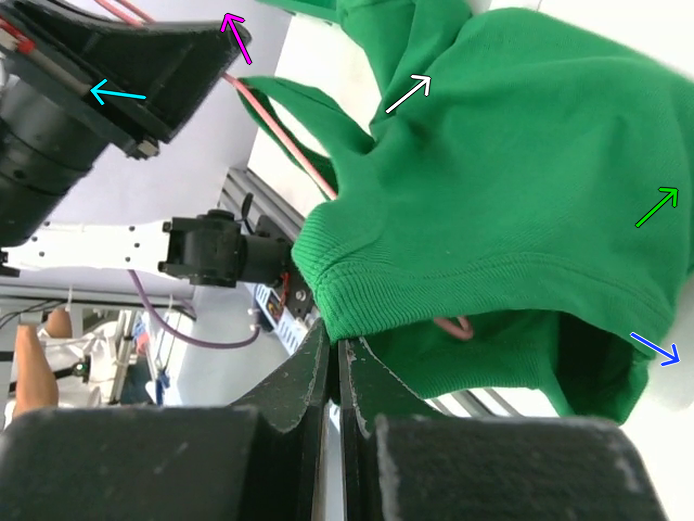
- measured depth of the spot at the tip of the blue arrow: 22.3 cm
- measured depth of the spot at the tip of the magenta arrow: 68.4 cm
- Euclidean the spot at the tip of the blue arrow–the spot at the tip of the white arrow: 25.0 cm
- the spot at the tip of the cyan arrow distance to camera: 23.8 cm
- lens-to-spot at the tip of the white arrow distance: 33.0 cm
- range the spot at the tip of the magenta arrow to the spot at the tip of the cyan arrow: 54.3 cm
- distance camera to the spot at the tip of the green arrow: 21.1 cm
